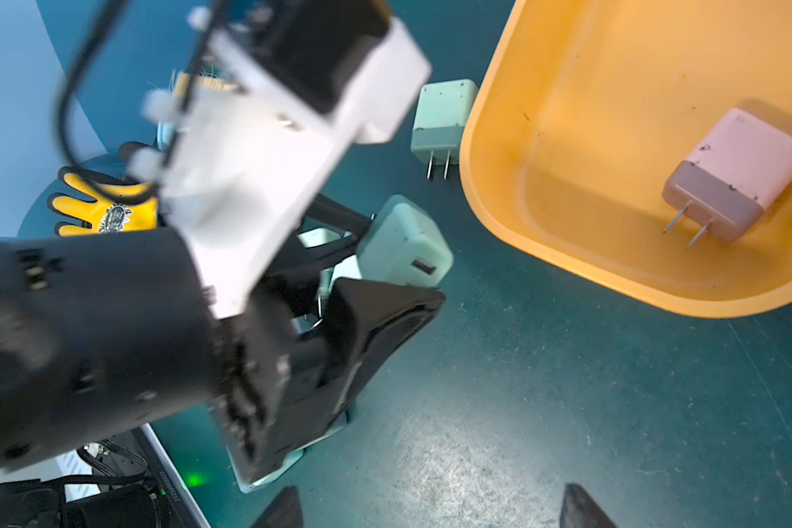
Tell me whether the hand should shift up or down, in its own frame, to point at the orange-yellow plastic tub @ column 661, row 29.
up
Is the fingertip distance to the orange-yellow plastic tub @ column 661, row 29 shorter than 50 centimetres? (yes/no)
Yes
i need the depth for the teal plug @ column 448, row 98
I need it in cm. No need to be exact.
28
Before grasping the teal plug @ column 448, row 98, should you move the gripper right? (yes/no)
Yes
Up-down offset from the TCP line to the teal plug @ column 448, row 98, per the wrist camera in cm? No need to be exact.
up: 7
